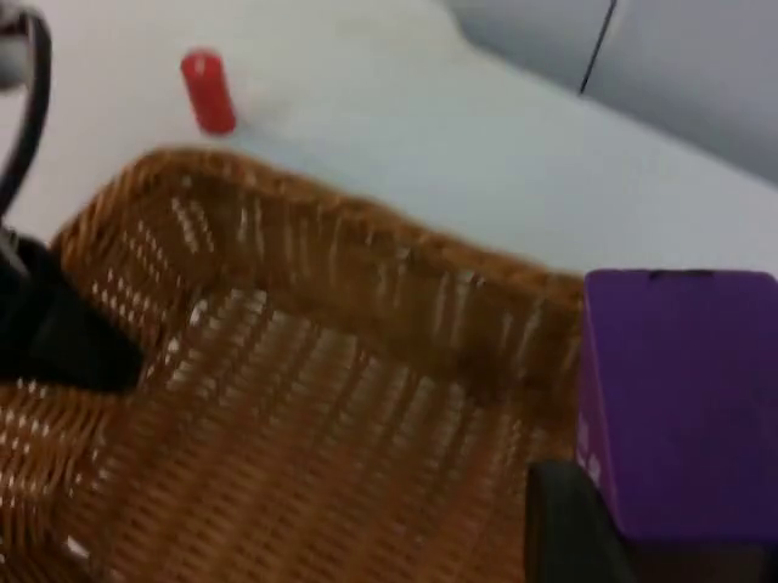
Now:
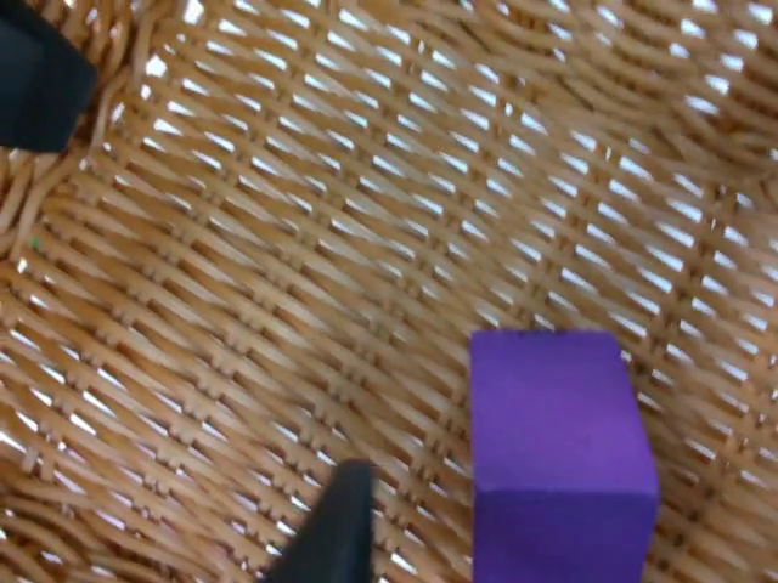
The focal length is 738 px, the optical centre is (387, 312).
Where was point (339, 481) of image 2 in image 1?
on the gripper
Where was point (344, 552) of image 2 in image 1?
on the gripper
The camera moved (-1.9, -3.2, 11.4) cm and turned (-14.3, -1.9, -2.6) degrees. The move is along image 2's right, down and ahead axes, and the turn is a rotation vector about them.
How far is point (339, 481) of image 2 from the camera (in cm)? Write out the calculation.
Same point in image 1: it moves with the camera, so can't triangulate
Depth by eye ≈ 10.6 cm
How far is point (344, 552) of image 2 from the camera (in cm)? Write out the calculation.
Same point in image 1: it moves with the camera, so can't triangulate
Depth by eye ≈ 8.5 cm
